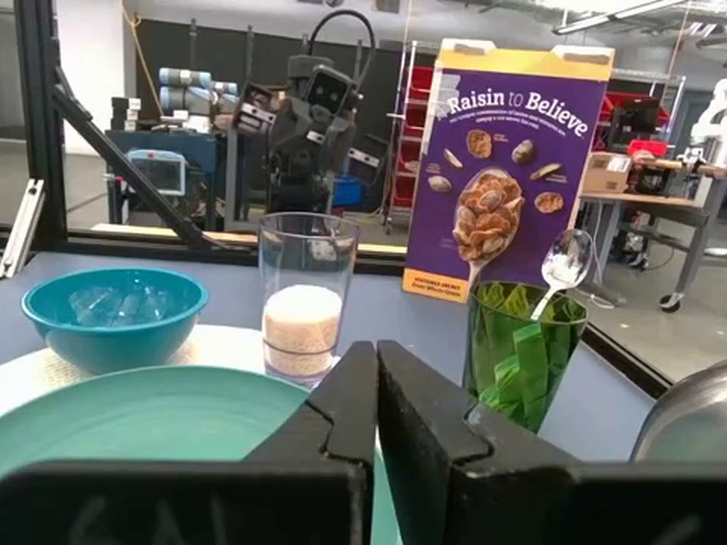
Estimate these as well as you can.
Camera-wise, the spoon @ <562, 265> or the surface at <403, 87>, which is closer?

The spoon @ <562, 265>.

